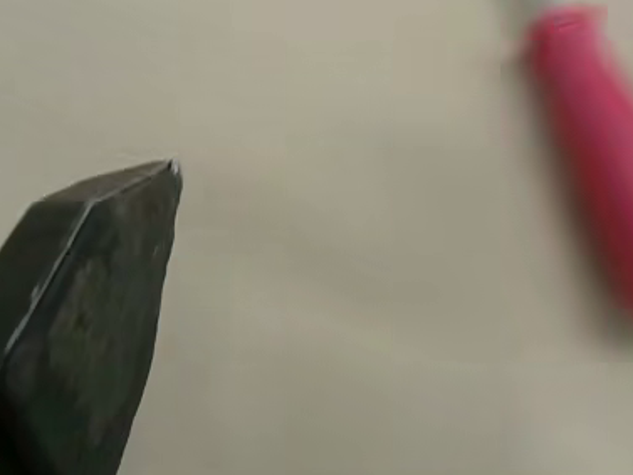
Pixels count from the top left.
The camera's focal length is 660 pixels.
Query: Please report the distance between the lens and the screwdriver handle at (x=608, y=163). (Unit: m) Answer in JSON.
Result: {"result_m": 0.143}
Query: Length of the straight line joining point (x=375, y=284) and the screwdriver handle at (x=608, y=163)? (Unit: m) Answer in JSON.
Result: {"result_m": 0.061}
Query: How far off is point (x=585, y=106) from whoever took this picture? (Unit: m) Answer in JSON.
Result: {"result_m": 0.152}
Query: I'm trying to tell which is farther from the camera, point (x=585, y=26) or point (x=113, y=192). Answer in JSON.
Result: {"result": "point (x=585, y=26)"}
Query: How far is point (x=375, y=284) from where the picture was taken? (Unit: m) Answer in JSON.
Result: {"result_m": 0.136}
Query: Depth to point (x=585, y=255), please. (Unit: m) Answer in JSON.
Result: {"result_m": 0.145}
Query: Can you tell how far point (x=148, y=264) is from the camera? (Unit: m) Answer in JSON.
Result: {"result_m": 0.088}
